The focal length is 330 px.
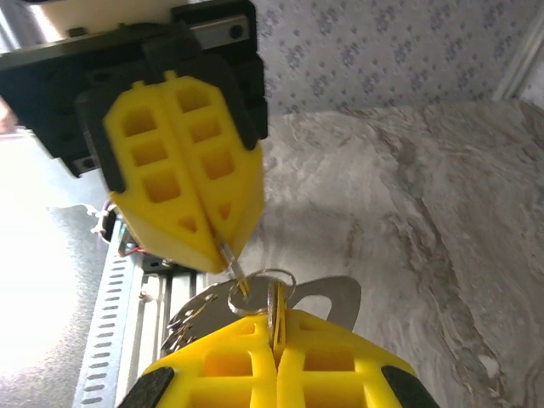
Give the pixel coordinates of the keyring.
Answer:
[269, 280]

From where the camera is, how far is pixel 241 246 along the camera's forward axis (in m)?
0.114

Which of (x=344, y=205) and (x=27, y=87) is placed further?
(x=344, y=205)

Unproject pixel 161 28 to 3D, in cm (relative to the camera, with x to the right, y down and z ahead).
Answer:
(-4.3, -6.7, 12.5)

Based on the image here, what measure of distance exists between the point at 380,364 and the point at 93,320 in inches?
15.79

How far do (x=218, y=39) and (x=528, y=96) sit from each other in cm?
89.5

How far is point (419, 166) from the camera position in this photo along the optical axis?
57.6 cm

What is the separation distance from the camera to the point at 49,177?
546 millimetres

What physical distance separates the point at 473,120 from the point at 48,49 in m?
0.765

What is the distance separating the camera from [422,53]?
704 mm

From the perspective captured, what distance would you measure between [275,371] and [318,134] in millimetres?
606

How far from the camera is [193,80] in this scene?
112 millimetres

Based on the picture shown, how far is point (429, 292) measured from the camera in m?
0.403

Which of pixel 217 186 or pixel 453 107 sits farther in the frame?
pixel 453 107

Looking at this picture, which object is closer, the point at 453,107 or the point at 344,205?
the point at 344,205

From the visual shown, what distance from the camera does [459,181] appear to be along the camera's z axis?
548 millimetres

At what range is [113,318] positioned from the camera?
14.95 inches

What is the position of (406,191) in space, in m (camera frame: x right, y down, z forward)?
(0.214, -0.020, 0.530)
